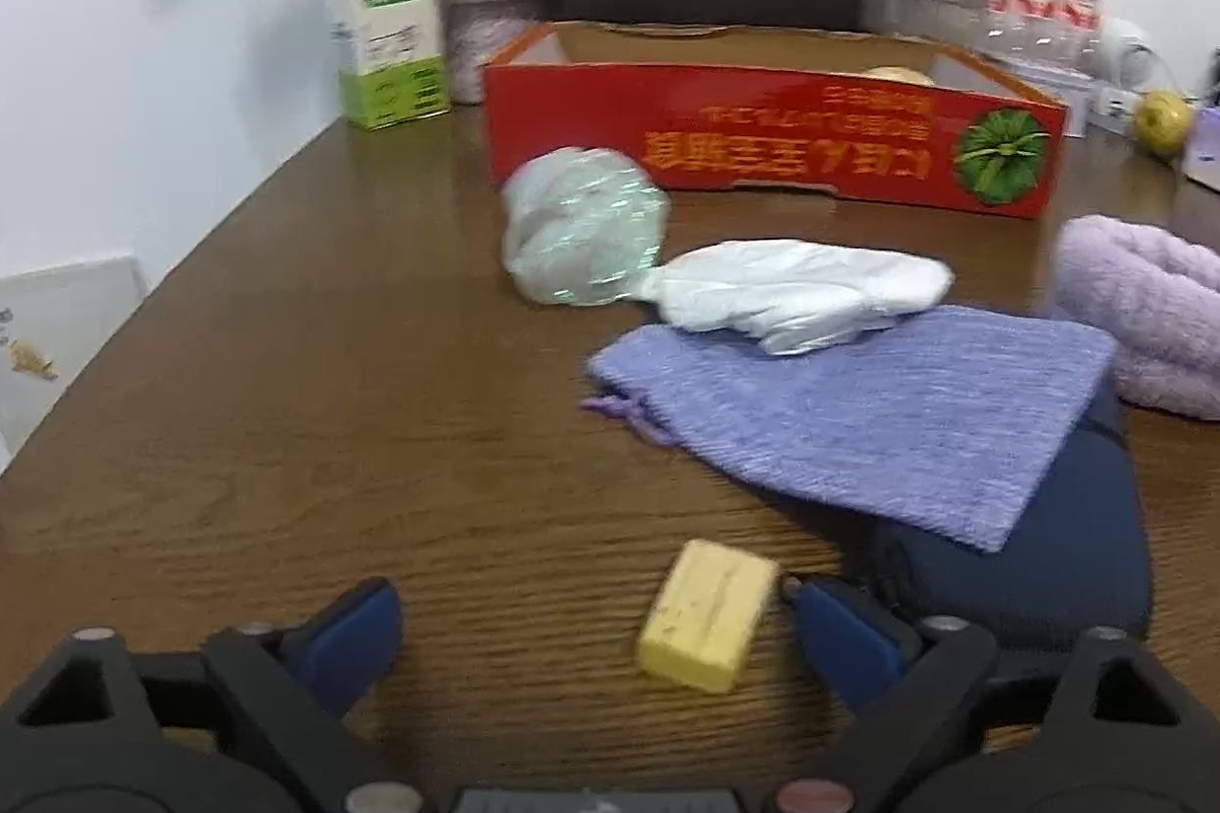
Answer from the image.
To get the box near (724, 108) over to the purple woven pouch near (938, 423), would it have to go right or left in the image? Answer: right
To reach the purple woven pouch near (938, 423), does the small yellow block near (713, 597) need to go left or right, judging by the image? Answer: right
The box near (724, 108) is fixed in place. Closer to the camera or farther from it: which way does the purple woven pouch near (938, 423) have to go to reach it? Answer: farther
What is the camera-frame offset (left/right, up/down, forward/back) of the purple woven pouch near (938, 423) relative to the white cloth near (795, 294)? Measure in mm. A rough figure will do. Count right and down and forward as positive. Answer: [+25, +39, -50]
